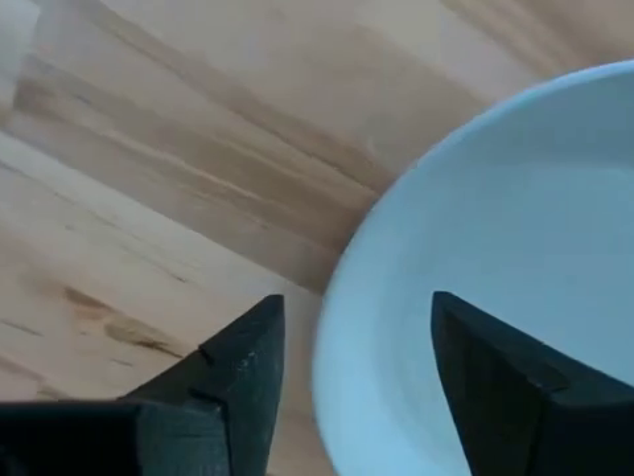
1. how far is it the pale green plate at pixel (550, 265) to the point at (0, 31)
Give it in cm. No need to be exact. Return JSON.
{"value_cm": 20}
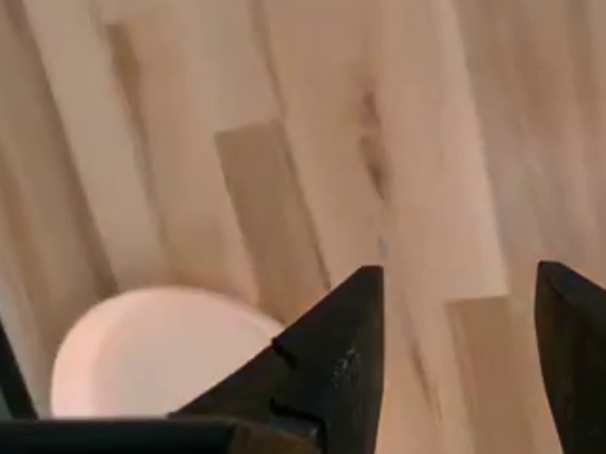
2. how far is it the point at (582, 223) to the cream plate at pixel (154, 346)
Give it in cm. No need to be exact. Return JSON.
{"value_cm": 25}
